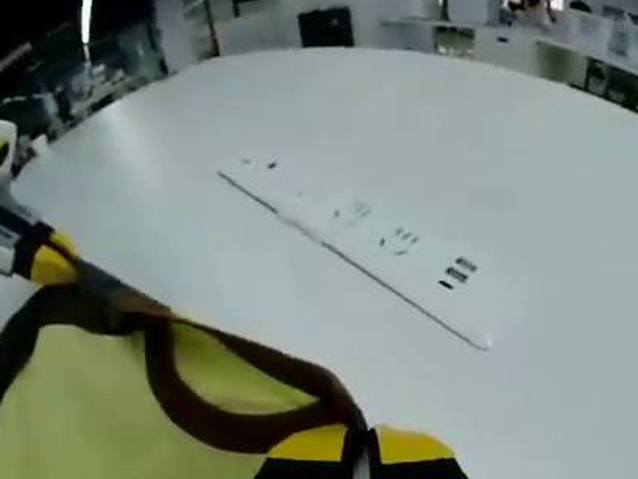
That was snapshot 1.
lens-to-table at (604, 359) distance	0.109 meters
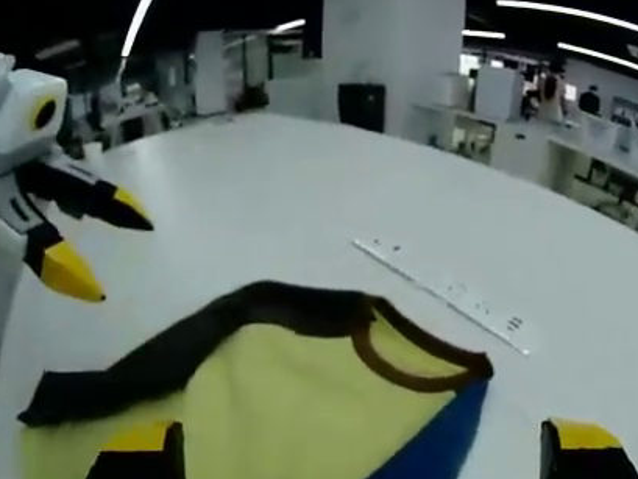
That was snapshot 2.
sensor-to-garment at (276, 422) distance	0.236 meters
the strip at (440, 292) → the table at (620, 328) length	0.261 meters
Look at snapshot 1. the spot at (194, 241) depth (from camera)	0.244 meters
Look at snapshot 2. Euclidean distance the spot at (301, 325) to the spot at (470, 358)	0.169 meters
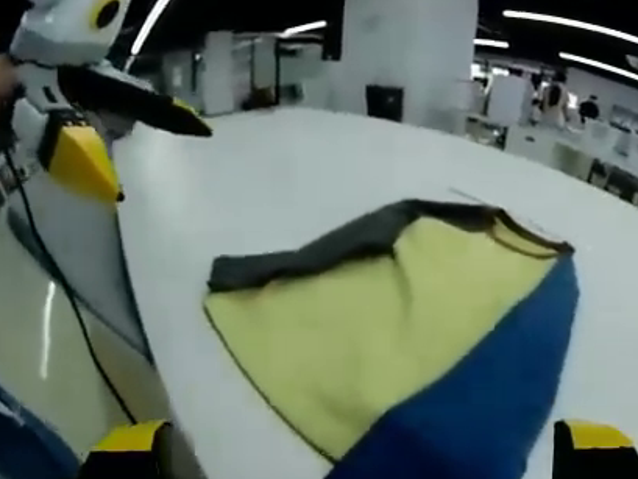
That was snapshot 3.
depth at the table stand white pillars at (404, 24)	2.546 meters
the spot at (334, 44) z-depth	3.330 meters
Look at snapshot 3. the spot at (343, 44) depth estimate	3.217 meters
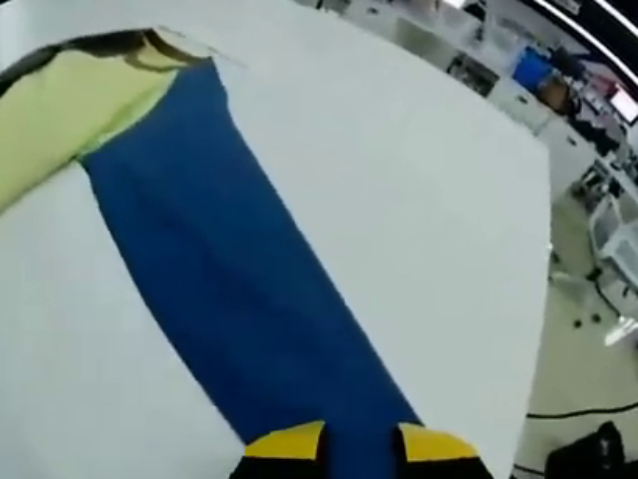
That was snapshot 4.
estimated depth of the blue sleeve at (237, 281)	0.188 meters
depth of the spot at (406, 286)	0.229 meters
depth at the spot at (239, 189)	0.239 meters
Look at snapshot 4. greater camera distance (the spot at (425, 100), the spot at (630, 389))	The spot at (630, 389)
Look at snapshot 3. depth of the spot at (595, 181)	3.354 meters
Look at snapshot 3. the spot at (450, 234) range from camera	0.423 meters
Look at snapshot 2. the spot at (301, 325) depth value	0.328 meters
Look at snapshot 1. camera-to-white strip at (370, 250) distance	0.198 meters
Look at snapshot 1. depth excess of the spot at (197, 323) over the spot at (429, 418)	0.053 meters
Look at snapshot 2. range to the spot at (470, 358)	0.269 meters
